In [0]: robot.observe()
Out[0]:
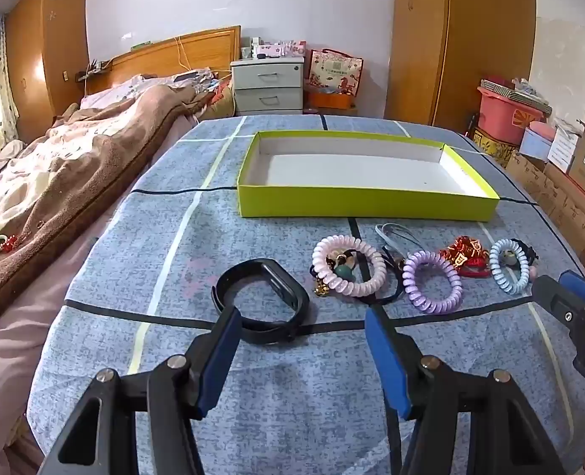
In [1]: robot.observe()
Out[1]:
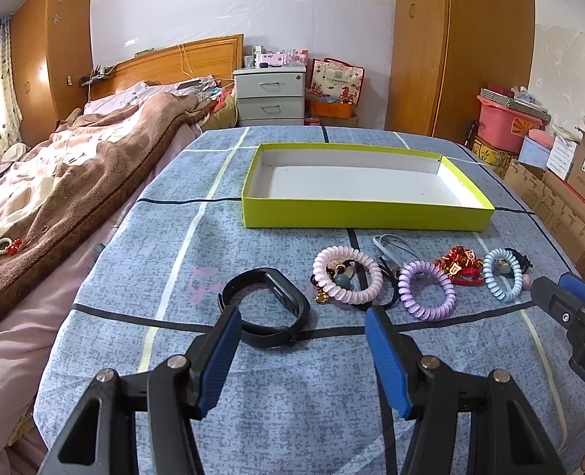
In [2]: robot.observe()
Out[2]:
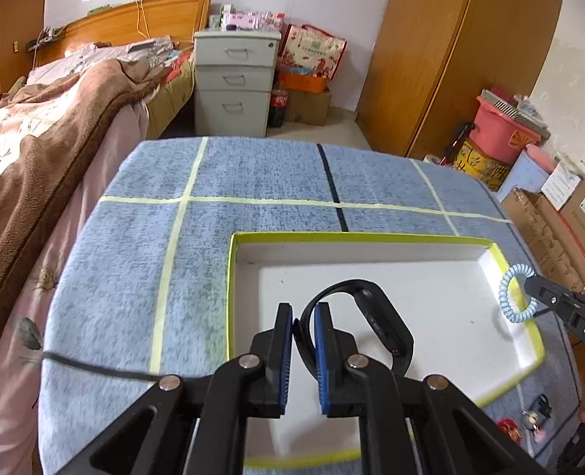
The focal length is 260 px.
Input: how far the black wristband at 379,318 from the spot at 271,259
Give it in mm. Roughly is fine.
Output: The segment joining the black wristband at 379,318 and the spot at 271,259 has a length of 103 mm.
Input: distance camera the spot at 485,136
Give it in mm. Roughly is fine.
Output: Seen from the camera, the spot at 485,136 lies at a depth of 784 mm.
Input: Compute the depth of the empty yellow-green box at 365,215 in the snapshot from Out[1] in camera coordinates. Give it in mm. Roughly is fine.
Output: The empty yellow-green box at 365,215 in the snapshot from Out[1] has a depth from the camera of 236 mm.
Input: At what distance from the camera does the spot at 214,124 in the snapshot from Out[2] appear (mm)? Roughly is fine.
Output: The estimated depth of the spot at 214,124 in the snapshot from Out[2] from the camera is 1217 mm.
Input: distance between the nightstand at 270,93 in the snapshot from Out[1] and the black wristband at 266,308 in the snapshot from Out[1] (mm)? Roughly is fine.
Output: Going straight from the nightstand at 270,93 in the snapshot from Out[1] to the black wristband at 266,308 in the snapshot from Out[1] covers 1378 mm.
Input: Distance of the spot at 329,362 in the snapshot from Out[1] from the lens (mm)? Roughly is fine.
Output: The distance between the lens and the spot at 329,362 in the snapshot from Out[1] is 145 mm.
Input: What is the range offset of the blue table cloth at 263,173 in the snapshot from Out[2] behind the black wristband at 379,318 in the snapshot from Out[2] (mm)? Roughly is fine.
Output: With the black wristband at 379,318 in the snapshot from Out[2] set to zero depth, the blue table cloth at 263,173 in the snapshot from Out[2] sits at 162 mm.
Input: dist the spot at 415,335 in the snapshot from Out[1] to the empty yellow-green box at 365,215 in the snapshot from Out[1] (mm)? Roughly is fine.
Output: The empty yellow-green box at 365,215 in the snapshot from Out[1] lies at a distance from the spot at 415,335 in the snapshot from Out[1] of about 120 mm.
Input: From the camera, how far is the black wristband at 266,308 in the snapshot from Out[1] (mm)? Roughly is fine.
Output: The depth of the black wristband at 266,308 in the snapshot from Out[1] is 181 mm.
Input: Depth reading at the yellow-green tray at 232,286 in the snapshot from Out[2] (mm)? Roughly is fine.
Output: Seen from the camera, the yellow-green tray at 232,286 in the snapshot from Out[2] lies at a depth of 164 mm.
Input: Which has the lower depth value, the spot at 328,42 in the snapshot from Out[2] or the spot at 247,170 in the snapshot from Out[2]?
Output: Between the spot at 328,42 in the snapshot from Out[2] and the spot at 247,170 in the snapshot from Out[2], the one closer to the camera is the spot at 247,170 in the snapshot from Out[2].
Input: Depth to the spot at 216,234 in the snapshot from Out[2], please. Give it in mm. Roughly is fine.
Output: The photo places the spot at 216,234 in the snapshot from Out[2] at a depth of 218 mm.
